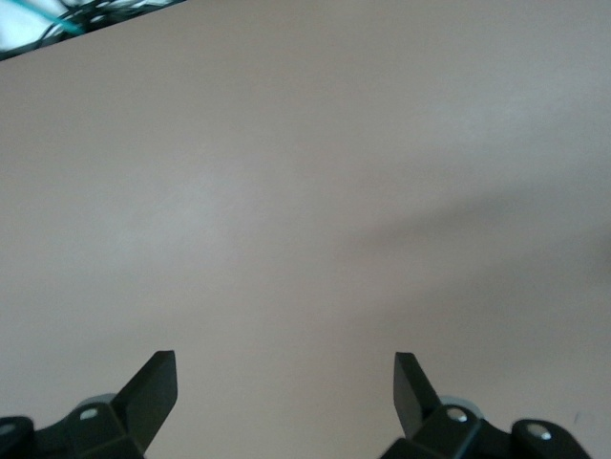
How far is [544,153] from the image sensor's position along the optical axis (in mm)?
475

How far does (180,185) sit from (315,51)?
0.249 m

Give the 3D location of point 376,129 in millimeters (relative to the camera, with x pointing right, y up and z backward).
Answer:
(88, 135, -480)

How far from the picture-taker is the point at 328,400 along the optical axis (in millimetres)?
528

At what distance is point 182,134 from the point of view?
49.0cm

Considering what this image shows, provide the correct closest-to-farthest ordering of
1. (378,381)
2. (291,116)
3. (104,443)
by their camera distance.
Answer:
(104,443), (291,116), (378,381)

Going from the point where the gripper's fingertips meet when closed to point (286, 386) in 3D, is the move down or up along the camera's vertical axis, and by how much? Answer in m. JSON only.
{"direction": "down", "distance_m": 0.157}

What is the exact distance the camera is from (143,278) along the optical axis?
1.694 feet

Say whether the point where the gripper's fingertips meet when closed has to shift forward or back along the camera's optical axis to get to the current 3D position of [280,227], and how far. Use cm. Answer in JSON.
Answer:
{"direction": "forward", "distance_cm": 33.6}

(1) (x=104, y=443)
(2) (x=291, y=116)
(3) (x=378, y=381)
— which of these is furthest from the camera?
(3) (x=378, y=381)

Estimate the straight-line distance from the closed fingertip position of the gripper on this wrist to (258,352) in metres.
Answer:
0.379

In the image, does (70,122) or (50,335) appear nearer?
(70,122)

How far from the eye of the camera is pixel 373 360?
51.8cm

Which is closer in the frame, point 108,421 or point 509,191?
point 108,421

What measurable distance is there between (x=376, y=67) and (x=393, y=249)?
0.774ft

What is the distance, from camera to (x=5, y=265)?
20.53 inches

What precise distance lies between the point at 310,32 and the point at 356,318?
38.2 cm

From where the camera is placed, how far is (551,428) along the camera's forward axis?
0.095 meters

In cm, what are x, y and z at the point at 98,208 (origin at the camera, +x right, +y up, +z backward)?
(-28.9, 3.4, -50.6)

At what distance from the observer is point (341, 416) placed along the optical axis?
53.0cm

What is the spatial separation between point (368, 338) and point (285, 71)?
374 mm

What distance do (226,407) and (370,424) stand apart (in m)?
0.210

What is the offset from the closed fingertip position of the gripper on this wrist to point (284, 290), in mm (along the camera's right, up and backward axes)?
(-22, -16, -346)

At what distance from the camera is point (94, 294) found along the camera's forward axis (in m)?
0.522

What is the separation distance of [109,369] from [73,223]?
217 mm

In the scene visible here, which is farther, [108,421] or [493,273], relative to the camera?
[493,273]

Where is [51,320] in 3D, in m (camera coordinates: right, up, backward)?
(-0.372, -0.126, -0.530)
